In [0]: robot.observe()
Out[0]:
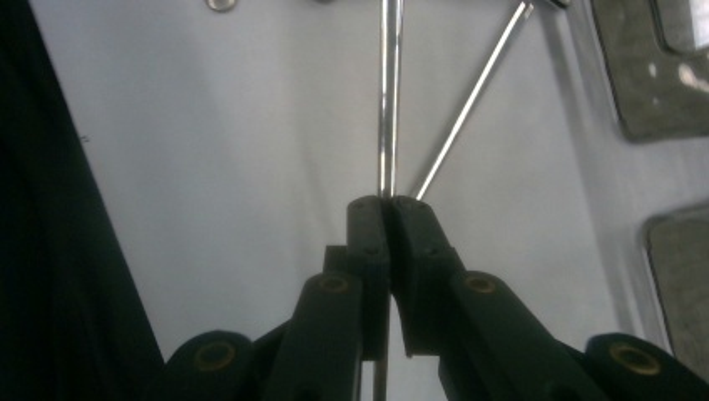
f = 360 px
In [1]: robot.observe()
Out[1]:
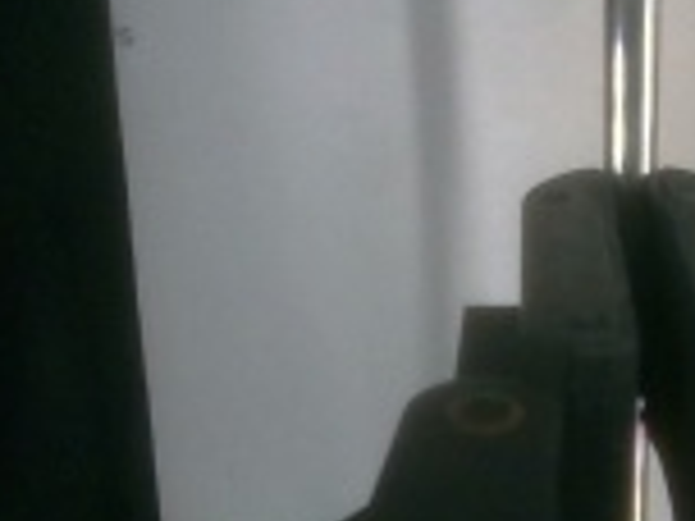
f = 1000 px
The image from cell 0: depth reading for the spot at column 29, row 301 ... 0.164 meters
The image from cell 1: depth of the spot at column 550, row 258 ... 0.085 meters
